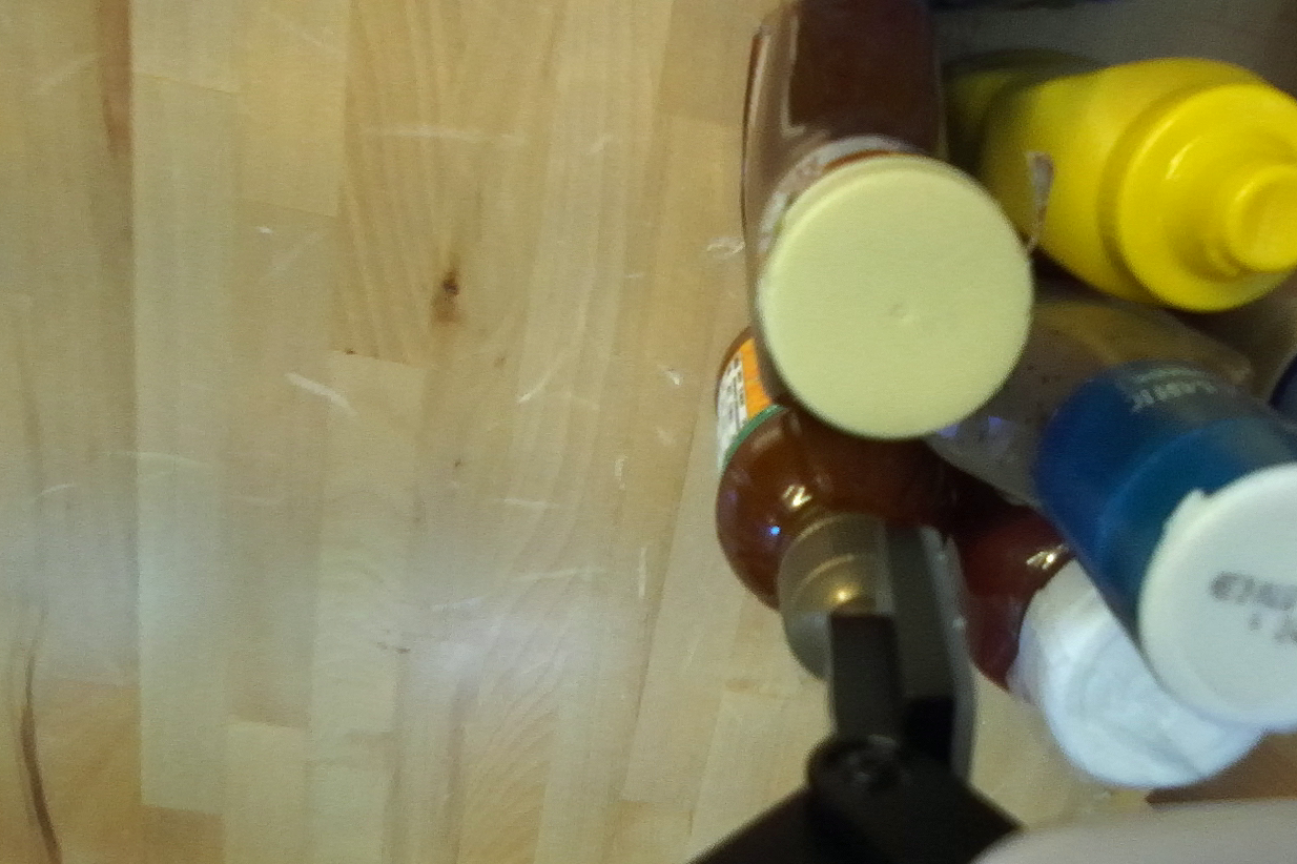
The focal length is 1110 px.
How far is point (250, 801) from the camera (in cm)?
40.4
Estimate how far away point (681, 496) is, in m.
0.366
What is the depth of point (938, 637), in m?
0.118
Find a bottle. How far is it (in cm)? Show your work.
Pixel: (1174, 156)
Edges: (1131, 299), (1143, 61)
Size in the image = √((1143 − 1131)² + (299 − 61)²) = 238 px
Actual size ≈ 4.5 cm
Distance from the camera = focal length × actual size ÷ size in the image = 1110 × 4.5 ÷ 238 = 21.0 cm
